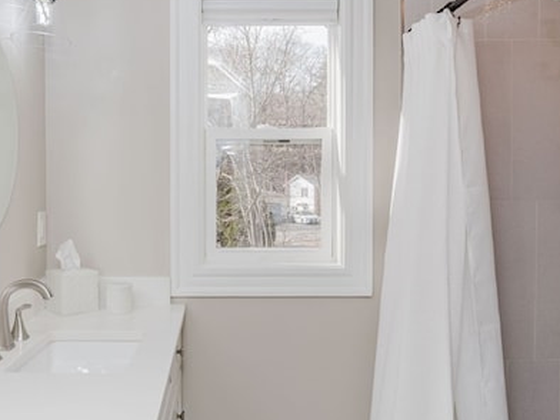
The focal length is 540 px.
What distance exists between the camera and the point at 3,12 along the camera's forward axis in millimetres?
1543

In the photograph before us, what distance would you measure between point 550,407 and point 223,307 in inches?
52.0

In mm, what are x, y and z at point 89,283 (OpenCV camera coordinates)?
(-710, 275, 1941)

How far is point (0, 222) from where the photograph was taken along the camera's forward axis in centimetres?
156

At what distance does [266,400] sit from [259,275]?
507 mm

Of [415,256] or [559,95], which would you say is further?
[559,95]

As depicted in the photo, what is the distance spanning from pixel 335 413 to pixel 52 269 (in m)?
1.27

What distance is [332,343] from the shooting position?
7.25 ft

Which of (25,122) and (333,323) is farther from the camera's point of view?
(333,323)

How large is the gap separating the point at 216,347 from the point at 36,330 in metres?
0.74

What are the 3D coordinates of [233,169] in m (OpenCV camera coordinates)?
(-0.20, -0.17, 2.21)

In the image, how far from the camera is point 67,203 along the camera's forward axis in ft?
6.77

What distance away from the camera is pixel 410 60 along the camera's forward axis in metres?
1.88

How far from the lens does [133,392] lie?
46.9 inches

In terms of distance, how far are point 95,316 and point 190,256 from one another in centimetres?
44

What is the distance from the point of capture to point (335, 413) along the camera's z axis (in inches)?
87.6

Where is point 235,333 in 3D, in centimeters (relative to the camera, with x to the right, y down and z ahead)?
(-18, 50, 217)

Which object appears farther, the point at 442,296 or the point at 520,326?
the point at 520,326

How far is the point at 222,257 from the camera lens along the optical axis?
7.24ft

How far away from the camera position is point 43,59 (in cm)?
200

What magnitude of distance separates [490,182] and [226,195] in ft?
3.38
